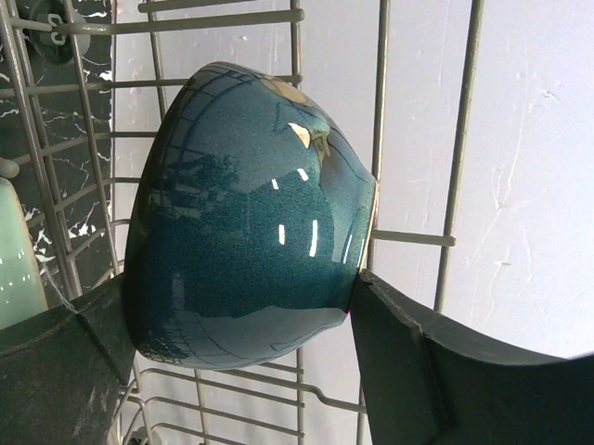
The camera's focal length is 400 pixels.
Camera distance of point [146, 263] in centimetres?
=> about 11.7 cm
Depth of point [223, 56] from the viewer in centimetres?
=> about 30.1 cm
Depth estimate for point [182, 236], please. In centimetres, please.
=> about 11.5 cm
Out of point [63, 41] and point [342, 415], which is closer in?
=> point [63, 41]
depth from camera for point [111, 139]
In centimetres, please.
=> about 29.6 cm
